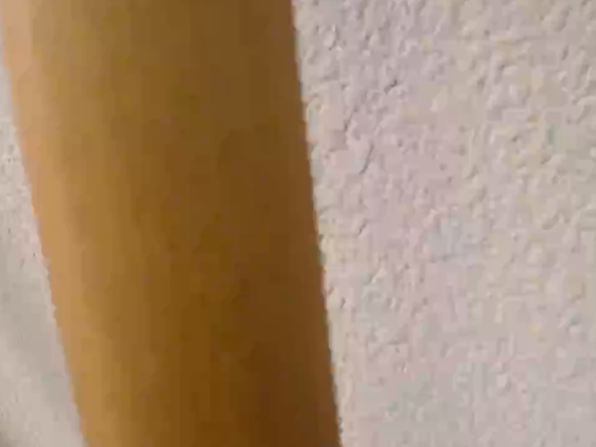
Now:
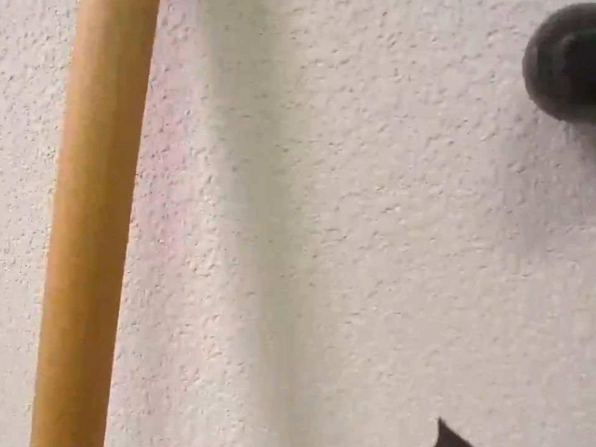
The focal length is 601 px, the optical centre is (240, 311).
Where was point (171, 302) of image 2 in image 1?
[475, 2]
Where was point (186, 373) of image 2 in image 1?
[526, 150]
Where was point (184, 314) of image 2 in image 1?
[510, 17]
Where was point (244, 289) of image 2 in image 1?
out of view
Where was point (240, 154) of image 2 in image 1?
out of view
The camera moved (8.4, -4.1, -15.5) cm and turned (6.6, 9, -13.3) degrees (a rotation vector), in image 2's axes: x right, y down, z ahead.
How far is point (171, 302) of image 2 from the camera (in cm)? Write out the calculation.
Match in image 1: (475, 2)
Lens distortion: too large to triangulate
Depth by eye ≈ 31.0 cm
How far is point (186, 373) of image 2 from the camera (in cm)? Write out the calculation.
Match in image 1: (526, 150)
Lens distortion: too large to triangulate
Depth by eye ≈ 32.0 cm
